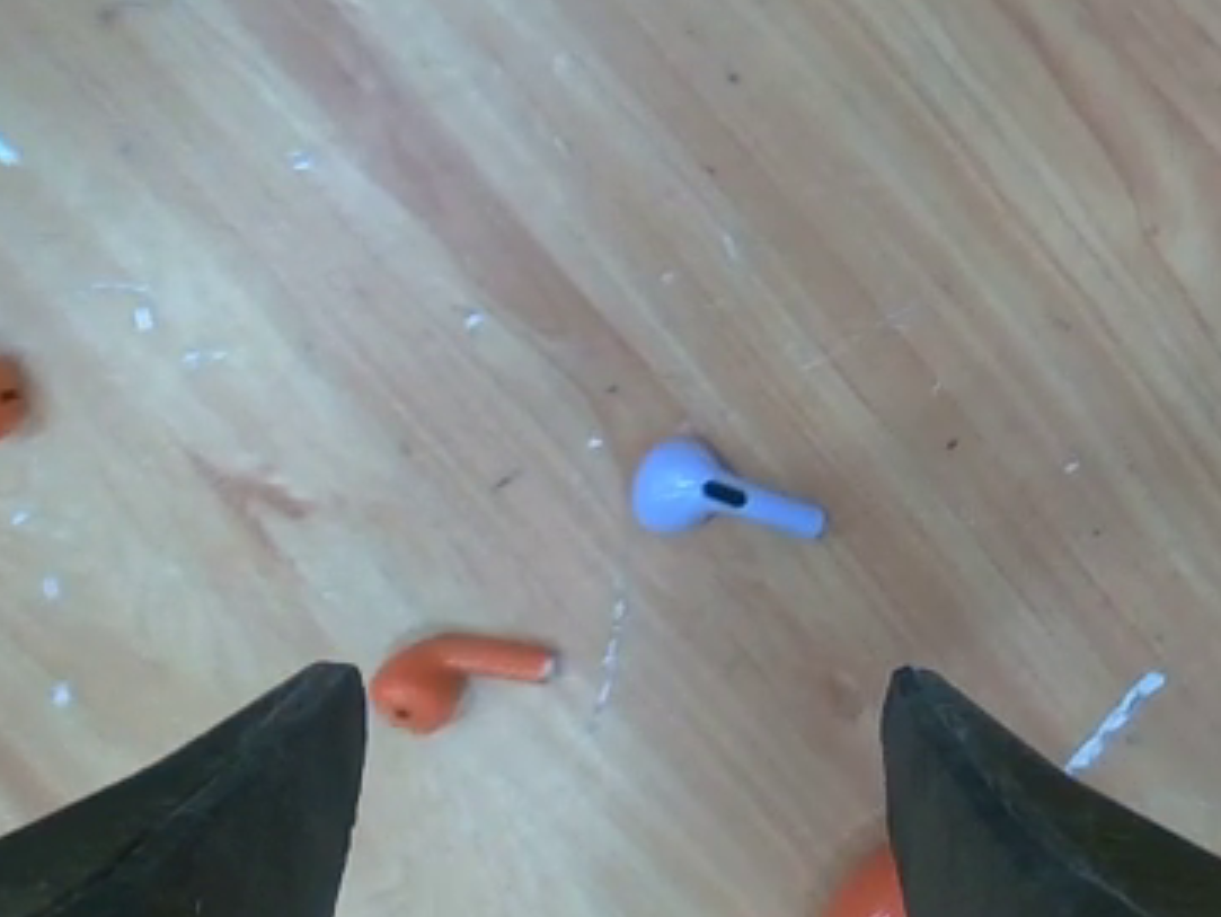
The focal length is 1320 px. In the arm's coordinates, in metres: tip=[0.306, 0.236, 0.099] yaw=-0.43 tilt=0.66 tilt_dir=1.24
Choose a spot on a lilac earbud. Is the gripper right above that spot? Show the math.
Lilac earbud: pixel (681, 485)
Spot straight below the gripper: (675, 539)
Offset right in the image ≈ 0.001 m
Offset up in the image ≈ 0.012 m
Image right, in the arm's axes = (cos(yaw), sin(yaw)) = (cos(-0.43), sin(-0.43)) = (0.909, -0.417)
Image up, in the arm's axes = (-sin(yaw), cos(yaw)) = (0.417, 0.909)
Move = offset right × image right + offset up × image up = 0.001 × (0.909, -0.417) + 0.012 × (0.417, 0.909) = (0.006, 0.010) m
Goal = tip + move = (0.306, 0.236) + (0.006, 0.010) = (0.312, 0.246) m
Distance to move = √(0.006² + 0.010²) = 0.012 m
Lined up (within 0.02 m)? 0.012 < 0.02, so yes
